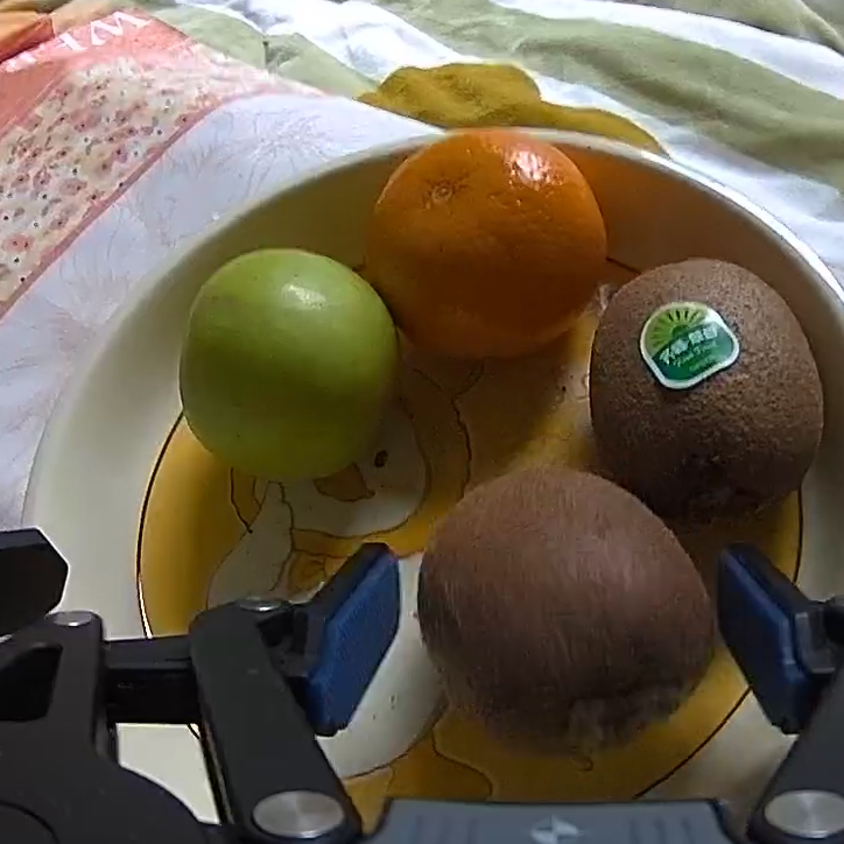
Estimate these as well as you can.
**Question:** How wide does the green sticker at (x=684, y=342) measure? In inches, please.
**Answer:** 0.7 inches.

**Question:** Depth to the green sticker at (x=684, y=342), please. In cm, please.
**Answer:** 17.5 centimetres.

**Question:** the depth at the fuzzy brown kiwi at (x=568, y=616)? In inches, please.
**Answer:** 4.8 inches.

